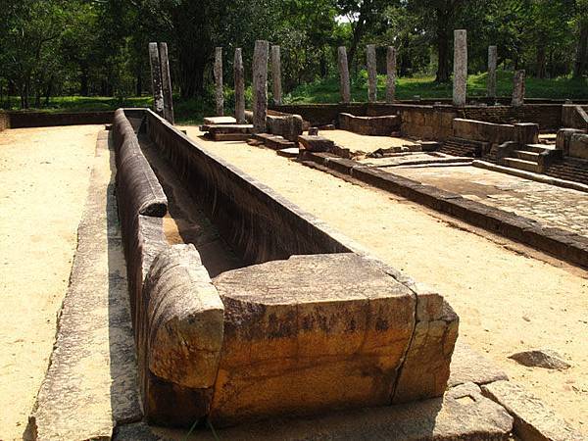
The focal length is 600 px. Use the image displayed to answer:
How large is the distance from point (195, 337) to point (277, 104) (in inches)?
932

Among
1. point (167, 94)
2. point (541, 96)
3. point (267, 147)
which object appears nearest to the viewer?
point (267, 147)

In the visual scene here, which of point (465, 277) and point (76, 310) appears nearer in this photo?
point (76, 310)

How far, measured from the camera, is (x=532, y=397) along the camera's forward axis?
2.95 m

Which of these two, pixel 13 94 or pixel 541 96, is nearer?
pixel 541 96

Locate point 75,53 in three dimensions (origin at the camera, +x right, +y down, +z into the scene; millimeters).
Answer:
(-13221, -10131, 36594)

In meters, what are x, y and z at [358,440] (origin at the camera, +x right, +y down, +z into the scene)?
(0.25, 0.87, 2.38)

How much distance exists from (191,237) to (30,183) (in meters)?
4.38

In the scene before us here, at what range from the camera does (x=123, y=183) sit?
7.15m

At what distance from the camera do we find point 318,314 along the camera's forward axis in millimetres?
2375

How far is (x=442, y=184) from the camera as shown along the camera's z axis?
11.4 metres

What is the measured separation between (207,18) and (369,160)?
1670cm

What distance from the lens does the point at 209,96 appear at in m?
31.3

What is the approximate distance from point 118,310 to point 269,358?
1967 mm

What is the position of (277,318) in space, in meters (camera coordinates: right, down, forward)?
(-0.06, 0.38, 2.34)

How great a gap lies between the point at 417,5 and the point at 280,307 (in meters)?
34.9

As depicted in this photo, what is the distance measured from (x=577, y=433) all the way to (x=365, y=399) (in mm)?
1011

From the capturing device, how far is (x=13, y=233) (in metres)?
6.80

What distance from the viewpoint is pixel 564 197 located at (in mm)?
10109

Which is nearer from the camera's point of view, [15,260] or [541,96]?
[15,260]

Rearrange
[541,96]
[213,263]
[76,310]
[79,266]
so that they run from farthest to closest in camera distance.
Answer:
[541,96] → [213,263] → [79,266] → [76,310]

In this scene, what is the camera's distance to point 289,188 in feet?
34.5

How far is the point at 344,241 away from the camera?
3654mm
